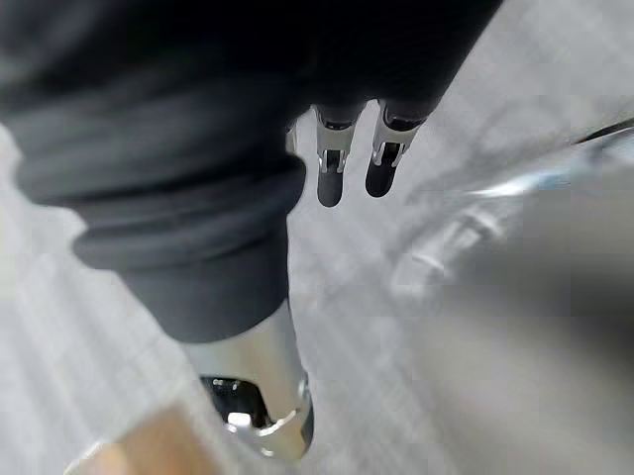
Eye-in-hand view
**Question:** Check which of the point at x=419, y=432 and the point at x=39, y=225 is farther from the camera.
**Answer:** The point at x=39, y=225.

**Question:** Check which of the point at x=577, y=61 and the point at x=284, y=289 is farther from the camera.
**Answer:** The point at x=577, y=61.

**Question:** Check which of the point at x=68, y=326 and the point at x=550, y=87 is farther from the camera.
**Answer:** The point at x=68, y=326.

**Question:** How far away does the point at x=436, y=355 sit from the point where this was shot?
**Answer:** 0.487 meters.

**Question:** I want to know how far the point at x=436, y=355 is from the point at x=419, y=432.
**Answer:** 0.137 meters.

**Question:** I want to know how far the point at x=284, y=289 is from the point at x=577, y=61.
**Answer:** 0.583 meters.

